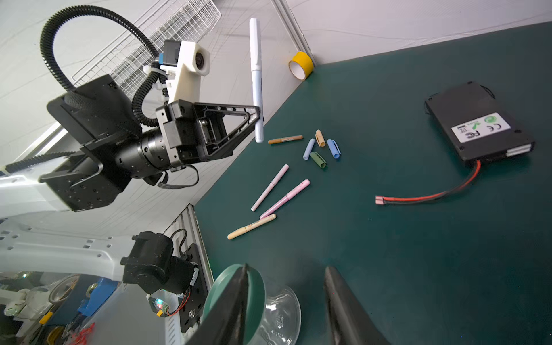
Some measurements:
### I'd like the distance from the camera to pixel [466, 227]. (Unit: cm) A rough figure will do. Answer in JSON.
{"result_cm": 23}

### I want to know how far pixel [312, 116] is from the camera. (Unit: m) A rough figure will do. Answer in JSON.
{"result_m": 0.59}

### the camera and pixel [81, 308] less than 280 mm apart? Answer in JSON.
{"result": false}

